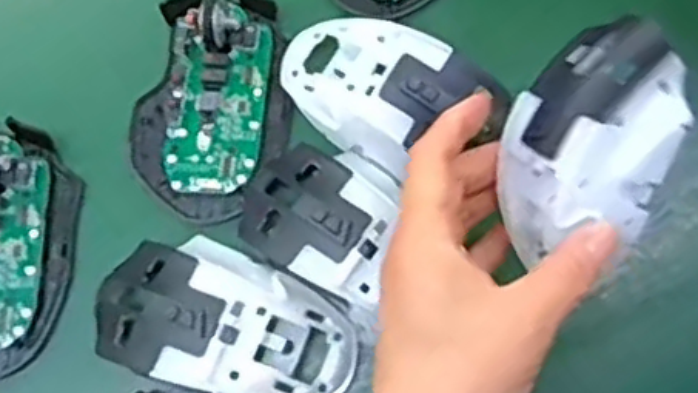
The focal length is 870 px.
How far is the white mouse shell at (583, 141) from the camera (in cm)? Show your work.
Edges: (649, 19), (528, 269)
True span ≈ 10.7 cm
Apparent span = sqrt((649 - 528)^2 + (269 - 19)^2) = 278 px
Distance from the camera = focal length * true span / apparent span = 870 * 10.7 / 278 = 33.5 cm
